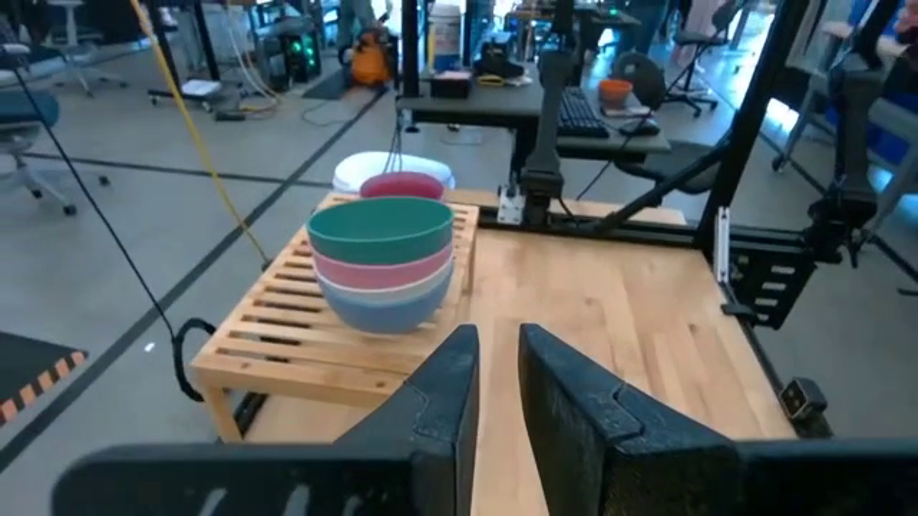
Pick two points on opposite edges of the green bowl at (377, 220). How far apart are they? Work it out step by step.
True size: about 14.5 cm
Edge pixels: (307, 230), (451, 230)
Apparent size = 451 - 307 = 144 px
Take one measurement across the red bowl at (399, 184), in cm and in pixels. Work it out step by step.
True size: about 11.7 cm
Edge pixels: (363, 183), (444, 186)
Apparent size = sqrt((444 - 363)^2 + (186 - 183)^2) = 81 px
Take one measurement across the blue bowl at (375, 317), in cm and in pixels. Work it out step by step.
True size: about 11.1 cm
Edge pixels: (331, 307), (440, 303)
Apparent size = sqrt((440 - 331)^2 + (307 - 303)^2) = 109 px
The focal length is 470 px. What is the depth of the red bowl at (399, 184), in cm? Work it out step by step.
Depth = focal length * true size / apparent size = 470 * 11.7 / 81 = 67.9 cm
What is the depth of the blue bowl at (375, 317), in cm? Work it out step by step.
Depth = focal length * true size / apparent size = 470 * 11.1 / 109 = 47.9 cm
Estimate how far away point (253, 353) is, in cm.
48.4
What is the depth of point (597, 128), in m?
1.346
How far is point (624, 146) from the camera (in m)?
1.331
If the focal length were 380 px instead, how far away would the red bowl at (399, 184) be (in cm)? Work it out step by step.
Depth = focal length * true size / apparent size = 380 * 11.7 / 81 = 54.9 cm
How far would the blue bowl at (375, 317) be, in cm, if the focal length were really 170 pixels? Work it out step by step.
Depth = focal length * true size / apparent size = 170 * 11.1 / 109 = 17.3 cm
